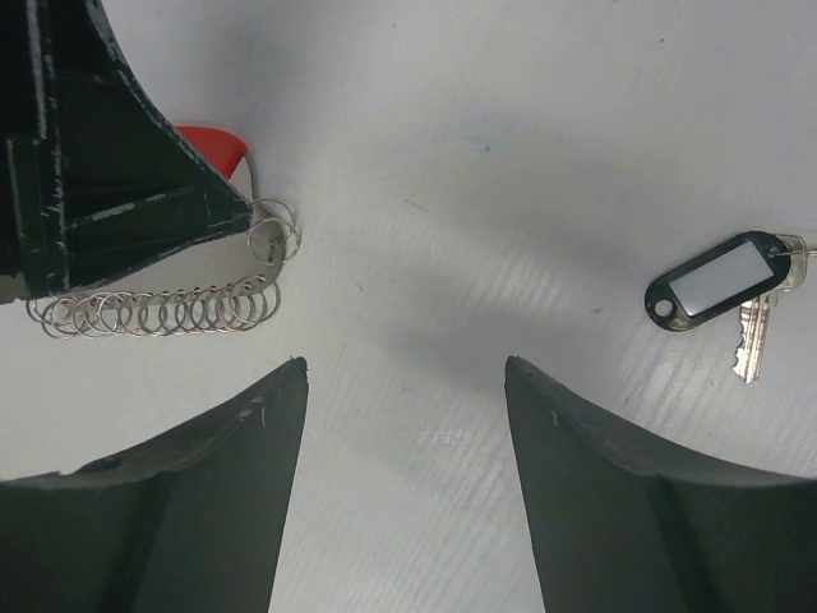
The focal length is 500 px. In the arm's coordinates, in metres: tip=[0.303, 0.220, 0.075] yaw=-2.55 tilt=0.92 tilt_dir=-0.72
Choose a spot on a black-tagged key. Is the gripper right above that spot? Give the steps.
Black-tagged key: pixel (747, 264)
Where the gripper would land: (455, 354)
Gap right in the picture ~ 0.107 m
Gap up in the picture ~ 0.033 m
Picture right, in the arm's axes = (cos(yaw), sin(yaw)) = (cos(-2.55), sin(-2.55)) = (-0.830, -0.558)
Picture up, in the arm's axes = (-sin(yaw), cos(yaw)) = (0.558, -0.830)
Move = gap right * picture right + gap up * picture up = 0.107 * (-0.830, -0.558) + 0.033 * (0.558, -0.830) = (-0.070, -0.087) m
Goal = tip + move = (0.303, 0.220) + (-0.070, -0.087) = (0.233, 0.133) m
Distance to move = sqrt((-0.070)**2 + (-0.087)**2) = 0.112 m
Lined up (within 0.02 m)? 0.112 >= 0.02, so no
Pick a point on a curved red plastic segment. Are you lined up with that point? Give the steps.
Curved red plastic segment: pixel (222, 150)
Where the gripper would land: (455, 354)
Gap right in the picture ~ -0.111 m
Gap up in the picture ~ 0.095 m
Picture right, in the arm's axes = (cos(yaw), sin(yaw)) = (cos(-2.55), sin(-2.55)) = (-0.830, -0.558)
Picture up, in the arm's axes = (-sin(yaw), cos(yaw)) = (0.558, -0.830)
Move = gap right * picture right + gap up * picture up = -0.111 * (-0.830, -0.558) + 0.095 * (0.558, -0.830) = (0.145, -0.017) m
Goal = tip + move = (0.303, 0.220) + (0.145, -0.017) = (0.448, 0.203) m
Distance to move = sqrt(0.145**2 + (-0.017)**2) = 0.146 m
Lined up (within 0.02 m)? 0.146 >= 0.02, so no
